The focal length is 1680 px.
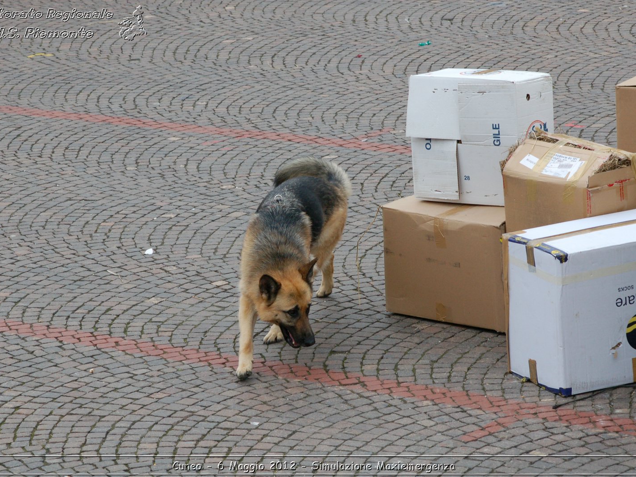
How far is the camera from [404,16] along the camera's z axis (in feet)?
103

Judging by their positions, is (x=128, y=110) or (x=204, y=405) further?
(x=128, y=110)

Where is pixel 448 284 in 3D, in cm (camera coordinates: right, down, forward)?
(104, 37, 1332)

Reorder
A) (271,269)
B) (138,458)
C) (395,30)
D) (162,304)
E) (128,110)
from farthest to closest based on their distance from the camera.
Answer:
1. (395,30)
2. (128,110)
3. (162,304)
4. (271,269)
5. (138,458)

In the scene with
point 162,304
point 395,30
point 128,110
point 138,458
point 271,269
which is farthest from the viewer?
point 395,30

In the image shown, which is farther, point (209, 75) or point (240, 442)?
point (209, 75)

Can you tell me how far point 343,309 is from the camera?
14.5 metres

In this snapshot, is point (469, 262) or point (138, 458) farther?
point (469, 262)

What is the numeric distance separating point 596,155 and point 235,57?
17450 millimetres

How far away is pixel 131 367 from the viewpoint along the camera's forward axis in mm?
12903

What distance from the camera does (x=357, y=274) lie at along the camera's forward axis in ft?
51.5

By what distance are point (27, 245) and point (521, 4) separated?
16.3 m

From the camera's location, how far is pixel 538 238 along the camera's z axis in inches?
438

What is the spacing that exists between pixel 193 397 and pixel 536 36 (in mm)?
17243

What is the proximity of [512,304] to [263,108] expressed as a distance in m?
12.9

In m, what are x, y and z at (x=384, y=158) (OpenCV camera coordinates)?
(0.81, -0.98, 20.52)

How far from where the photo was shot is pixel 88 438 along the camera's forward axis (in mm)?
11098

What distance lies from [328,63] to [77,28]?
7294mm

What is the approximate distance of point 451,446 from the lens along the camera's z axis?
34.2 feet

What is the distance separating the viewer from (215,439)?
10.9 m

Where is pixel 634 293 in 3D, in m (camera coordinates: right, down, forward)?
(2.10, 0.36, 11.15)

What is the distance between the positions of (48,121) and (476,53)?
6.97 meters

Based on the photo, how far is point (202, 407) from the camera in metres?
11.7
